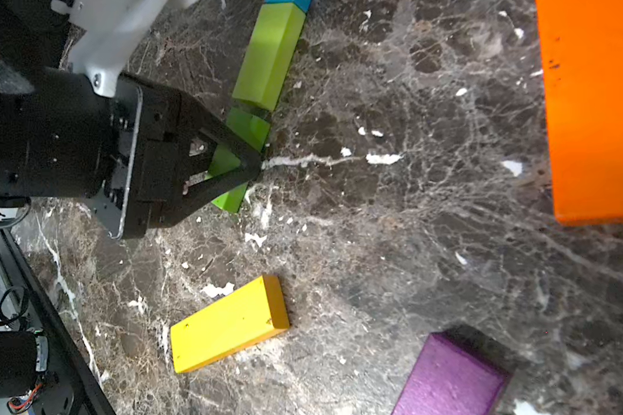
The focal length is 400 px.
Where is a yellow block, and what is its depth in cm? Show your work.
Position in the image: (237, 322)
Edges: (215, 302), (238, 350)
Size in the image = √((238 − 215)² + (350 − 302)²) = 53 px
Real size ≈ 3.1 cm
Distance = focal length × real size ÷ size in the image = 400 × 3.1 ÷ 53 = 23.4 cm
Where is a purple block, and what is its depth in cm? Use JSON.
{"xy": [452, 388], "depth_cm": 15.0}
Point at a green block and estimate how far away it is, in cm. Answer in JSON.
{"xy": [280, 21], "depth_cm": 24.9}
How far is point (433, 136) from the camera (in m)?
0.185
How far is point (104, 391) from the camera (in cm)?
34.5
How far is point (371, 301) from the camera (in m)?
0.193
